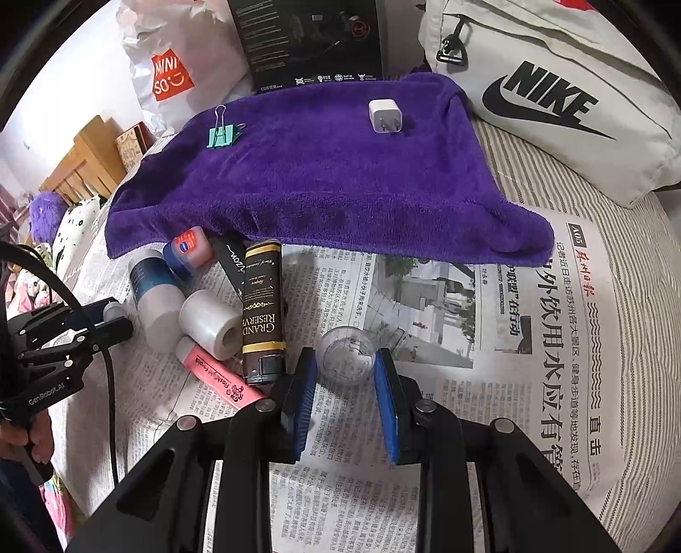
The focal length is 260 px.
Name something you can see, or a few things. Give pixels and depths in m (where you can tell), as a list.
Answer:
- small clear glass cup (347, 355)
- black Grand Reserve tube (261, 311): 0.125 m

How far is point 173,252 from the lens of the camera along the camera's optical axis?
15.8 cm

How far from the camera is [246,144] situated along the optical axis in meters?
0.24

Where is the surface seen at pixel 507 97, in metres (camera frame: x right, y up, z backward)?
(0.162, 0.193, -0.171)

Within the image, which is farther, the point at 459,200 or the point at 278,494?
the point at 459,200

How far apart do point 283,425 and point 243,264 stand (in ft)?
0.36

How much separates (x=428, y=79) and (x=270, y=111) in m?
0.19

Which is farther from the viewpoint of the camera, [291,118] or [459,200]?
[291,118]

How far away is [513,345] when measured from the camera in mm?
118

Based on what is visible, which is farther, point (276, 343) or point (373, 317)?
point (373, 317)

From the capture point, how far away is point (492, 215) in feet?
0.37

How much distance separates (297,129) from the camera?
24.0 centimetres

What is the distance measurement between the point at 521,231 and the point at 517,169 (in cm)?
12.2

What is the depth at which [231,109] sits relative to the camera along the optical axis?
0.26 m

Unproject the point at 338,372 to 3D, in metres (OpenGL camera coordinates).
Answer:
(-0.004, -0.041, -0.124)

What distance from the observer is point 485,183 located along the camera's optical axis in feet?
0.42

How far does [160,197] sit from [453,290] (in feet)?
0.98

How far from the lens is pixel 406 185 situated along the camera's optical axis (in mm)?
176
